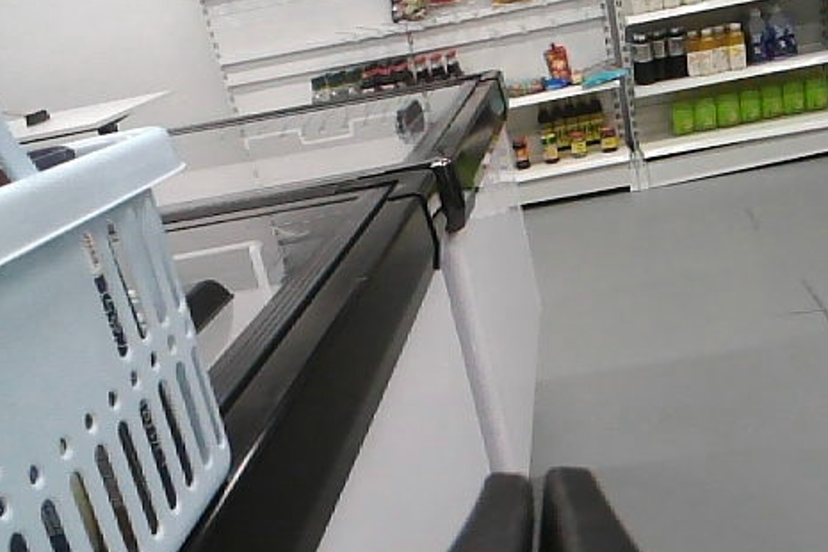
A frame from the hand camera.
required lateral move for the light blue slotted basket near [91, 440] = left
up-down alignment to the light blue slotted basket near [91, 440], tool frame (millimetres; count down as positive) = 68
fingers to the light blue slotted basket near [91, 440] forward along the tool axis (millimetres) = 144
